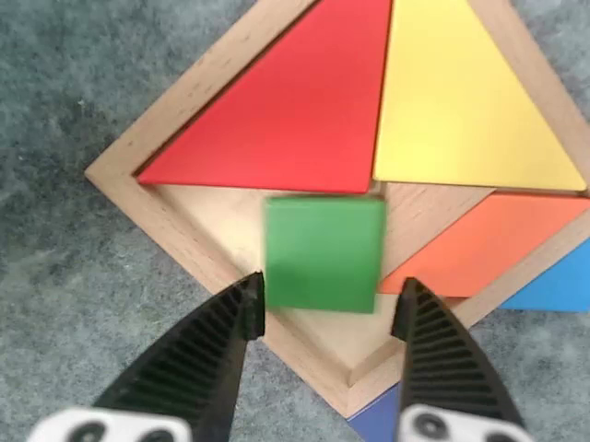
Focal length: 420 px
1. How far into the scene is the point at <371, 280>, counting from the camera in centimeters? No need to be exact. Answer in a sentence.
From the viewpoint of this photo, the point at <371, 280> is 13 cm away.
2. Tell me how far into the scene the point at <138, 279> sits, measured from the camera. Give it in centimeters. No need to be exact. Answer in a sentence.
Seen from the camera, the point at <138, 279> lies at a depth of 14 cm.
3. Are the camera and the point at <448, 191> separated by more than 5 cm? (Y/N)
Y.
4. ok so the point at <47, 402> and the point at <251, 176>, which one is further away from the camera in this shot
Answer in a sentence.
Of the point at <47, 402> and the point at <251, 176>, the one farther from the camera is the point at <47, 402>.
